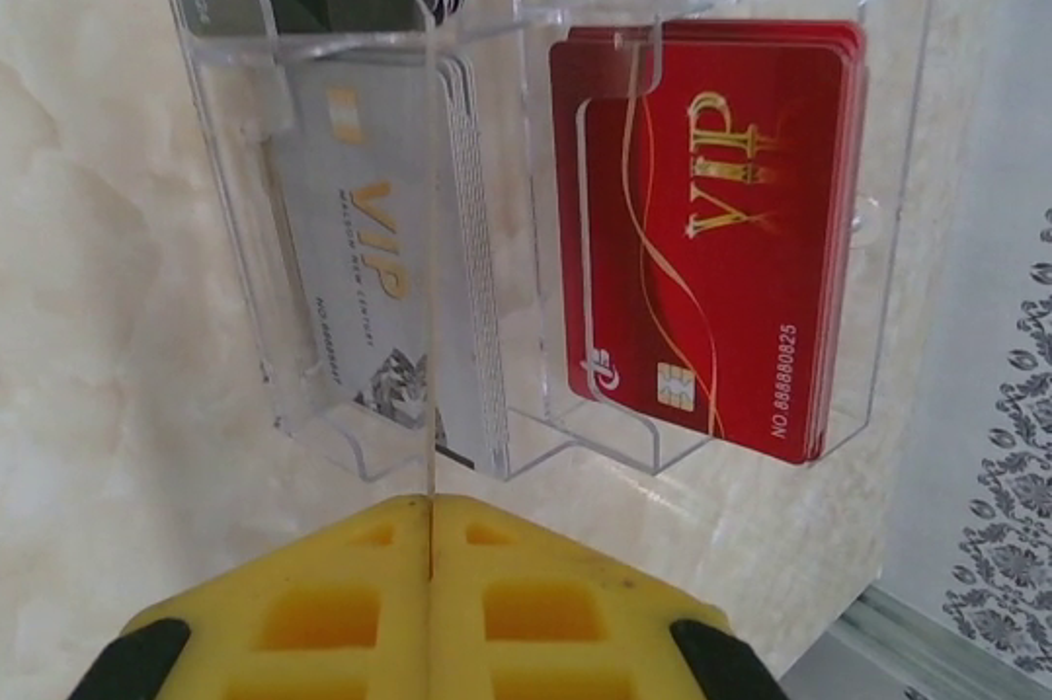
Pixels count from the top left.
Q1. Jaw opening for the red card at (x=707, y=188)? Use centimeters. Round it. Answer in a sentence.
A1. The width across the red card at (x=707, y=188) works out to 5 cm.

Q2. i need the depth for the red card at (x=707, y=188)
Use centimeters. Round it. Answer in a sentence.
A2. The distance between the lens and the red card at (x=707, y=188) is 14 cm.

